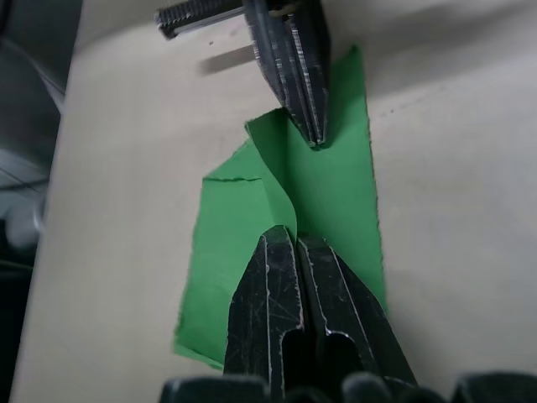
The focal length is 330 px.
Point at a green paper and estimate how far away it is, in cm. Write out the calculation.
Position in the image: (277, 180)
Edges: (199, 215), (376, 200)
Span in pixels = √((376 − 199)² + (215 − 200)²) = 178 px
Physical span ≈ 6.6 cm
Depth = focal length × physical span ÷ span in pixels = 330 × 6.6 ÷ 178 = 12.2 cm
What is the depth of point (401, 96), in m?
0.129
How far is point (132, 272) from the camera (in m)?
0.124
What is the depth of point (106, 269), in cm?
12.7
